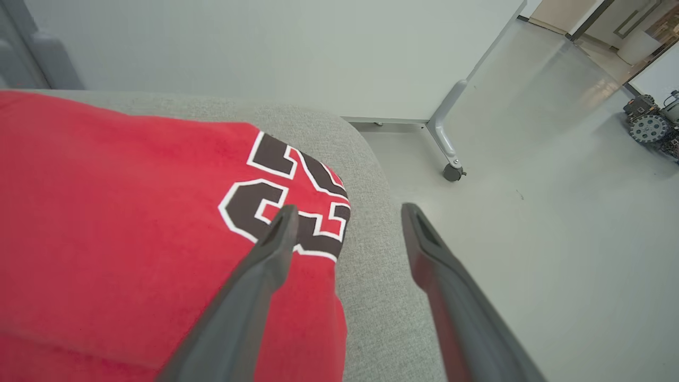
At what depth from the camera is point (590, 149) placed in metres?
1.497

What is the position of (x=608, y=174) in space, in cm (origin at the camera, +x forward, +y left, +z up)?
(137.2, -143.9, 6.9)

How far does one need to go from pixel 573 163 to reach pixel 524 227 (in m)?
0.733

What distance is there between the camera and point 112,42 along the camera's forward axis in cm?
43.2

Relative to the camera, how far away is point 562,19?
2845 mm

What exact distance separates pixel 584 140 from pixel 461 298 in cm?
209.7

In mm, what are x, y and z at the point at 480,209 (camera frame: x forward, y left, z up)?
(932, -496, -78)

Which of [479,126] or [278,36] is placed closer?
[278,36]

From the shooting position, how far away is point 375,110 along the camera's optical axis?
79.1cm

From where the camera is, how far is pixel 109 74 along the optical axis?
1.555 feet

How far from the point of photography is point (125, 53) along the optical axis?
1.489 ft

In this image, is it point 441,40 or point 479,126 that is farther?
point 479,126

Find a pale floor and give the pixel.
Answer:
(557, 239)

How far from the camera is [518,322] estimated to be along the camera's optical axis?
72.3 centimetres

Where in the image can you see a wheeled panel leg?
(448, 143)

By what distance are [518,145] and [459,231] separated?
73.8 centimetres

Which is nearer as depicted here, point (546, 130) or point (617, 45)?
point (546, 130)

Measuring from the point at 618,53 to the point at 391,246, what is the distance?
4581 mm

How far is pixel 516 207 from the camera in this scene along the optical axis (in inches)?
40.68
